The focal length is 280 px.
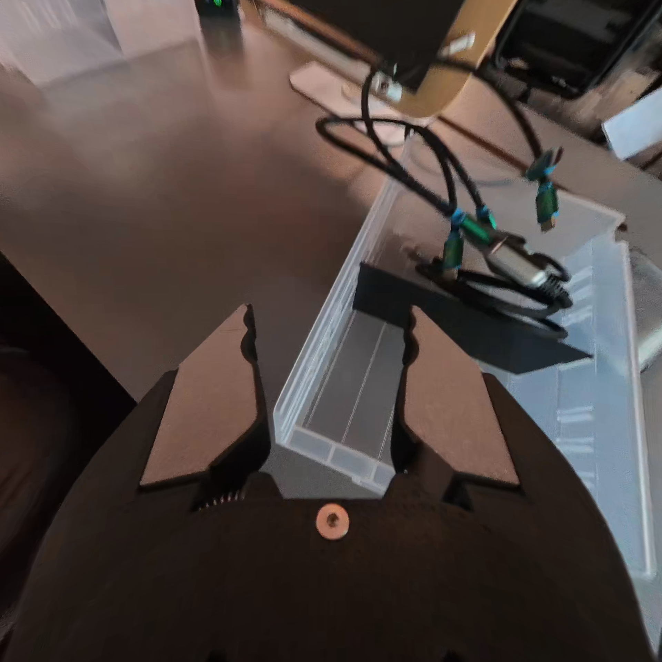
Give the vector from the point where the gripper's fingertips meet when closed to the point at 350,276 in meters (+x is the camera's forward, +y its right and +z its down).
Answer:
(0.066, 0.016, -0.029)

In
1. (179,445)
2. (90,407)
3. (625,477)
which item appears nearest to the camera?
(179,445)

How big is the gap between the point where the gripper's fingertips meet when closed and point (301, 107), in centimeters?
44.5

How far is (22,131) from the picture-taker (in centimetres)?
35.1

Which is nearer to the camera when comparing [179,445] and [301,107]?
[179,445]

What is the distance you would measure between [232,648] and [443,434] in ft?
0.182

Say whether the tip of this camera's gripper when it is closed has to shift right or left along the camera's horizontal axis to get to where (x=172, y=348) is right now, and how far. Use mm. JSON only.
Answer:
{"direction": "left", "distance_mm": 149}

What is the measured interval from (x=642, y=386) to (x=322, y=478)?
1.177 feet

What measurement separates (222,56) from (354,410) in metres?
0.614

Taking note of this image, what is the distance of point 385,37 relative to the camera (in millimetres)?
308

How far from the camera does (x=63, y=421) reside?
331 mm

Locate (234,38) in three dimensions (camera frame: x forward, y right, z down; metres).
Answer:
(0.496, -0.172, -0.523)

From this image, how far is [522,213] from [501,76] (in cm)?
235.5

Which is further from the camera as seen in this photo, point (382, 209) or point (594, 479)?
point (382, 209)

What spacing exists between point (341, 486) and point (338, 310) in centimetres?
14.7

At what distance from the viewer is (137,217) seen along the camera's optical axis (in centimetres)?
31.9

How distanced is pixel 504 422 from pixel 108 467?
0.316 ft

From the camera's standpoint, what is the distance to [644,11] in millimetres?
1062

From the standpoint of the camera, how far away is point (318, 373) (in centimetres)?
26.8

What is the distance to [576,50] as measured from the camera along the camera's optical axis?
1.229m

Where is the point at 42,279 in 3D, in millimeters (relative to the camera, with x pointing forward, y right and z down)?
(276, -286, -51)

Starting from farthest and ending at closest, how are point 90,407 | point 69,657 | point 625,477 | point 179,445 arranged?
point 90,407 > point 625,477 > point 179,445 > point 69,657

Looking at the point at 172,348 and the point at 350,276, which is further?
the point at 172,348

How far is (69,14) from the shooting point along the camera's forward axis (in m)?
0.364

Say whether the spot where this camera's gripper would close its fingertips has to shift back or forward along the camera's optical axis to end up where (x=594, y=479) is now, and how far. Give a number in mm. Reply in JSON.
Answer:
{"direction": "forward", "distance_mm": 32}

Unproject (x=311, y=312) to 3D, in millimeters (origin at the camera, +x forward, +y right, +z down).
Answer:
(294, -21, -19)

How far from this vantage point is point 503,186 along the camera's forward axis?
0.917 ft
